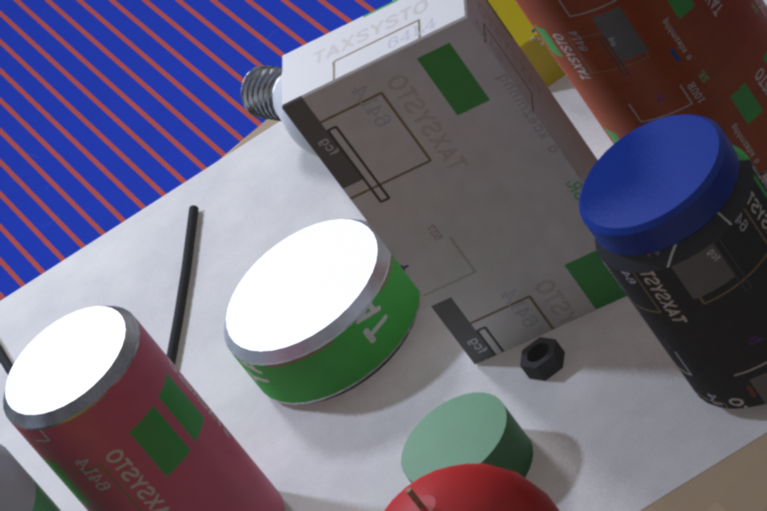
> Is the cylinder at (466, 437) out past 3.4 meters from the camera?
Nope
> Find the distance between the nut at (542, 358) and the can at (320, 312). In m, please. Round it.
0.1
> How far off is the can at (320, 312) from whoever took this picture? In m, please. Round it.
1.5
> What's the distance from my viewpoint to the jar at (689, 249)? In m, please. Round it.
1.3
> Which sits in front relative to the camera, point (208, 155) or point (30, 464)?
point (30, 464)
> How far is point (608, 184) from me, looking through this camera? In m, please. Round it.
1.4
